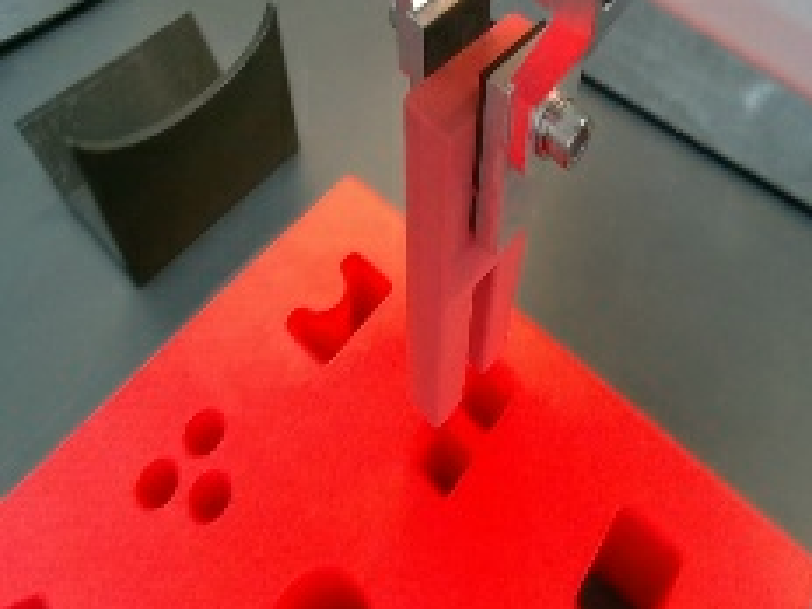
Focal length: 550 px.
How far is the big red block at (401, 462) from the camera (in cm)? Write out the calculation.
True span ≈ 23.6 cm
Opposite edges: (47, 462), (698, 462)
Span in the image = 698 − 47 = 651 px
Distance from the camera = focal length × true span ÷ span in the image = 550 × 23.6 ÷ 651 = 19.9 cm
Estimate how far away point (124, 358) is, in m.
0.279
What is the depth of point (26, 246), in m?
0.316
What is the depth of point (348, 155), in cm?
35.5
